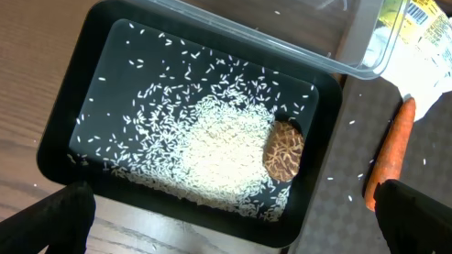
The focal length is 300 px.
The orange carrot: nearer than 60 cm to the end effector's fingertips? yes
